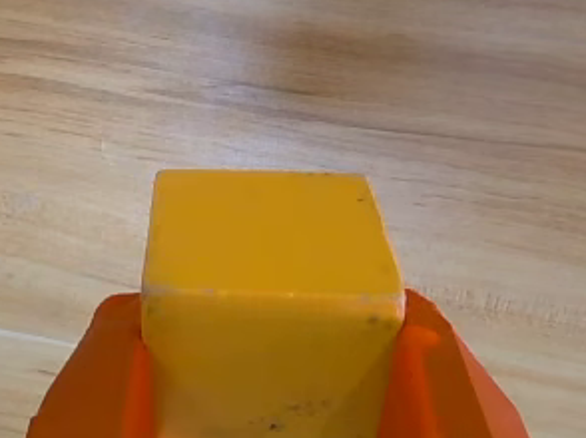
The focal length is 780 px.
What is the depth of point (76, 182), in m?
0.25
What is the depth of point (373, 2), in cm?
21.7
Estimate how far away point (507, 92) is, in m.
0.22
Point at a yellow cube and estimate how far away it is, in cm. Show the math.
Position in the image: (272, 285)
Opposite edges: (142, 323), (401, 323)
Apparent size = 401 - 142 = 259 px
Physical size ≈ 4.1 cm
Distance from the camera = focal length · physical size / apparent size = 780 · 4.1 / 259 = 12.3 cm
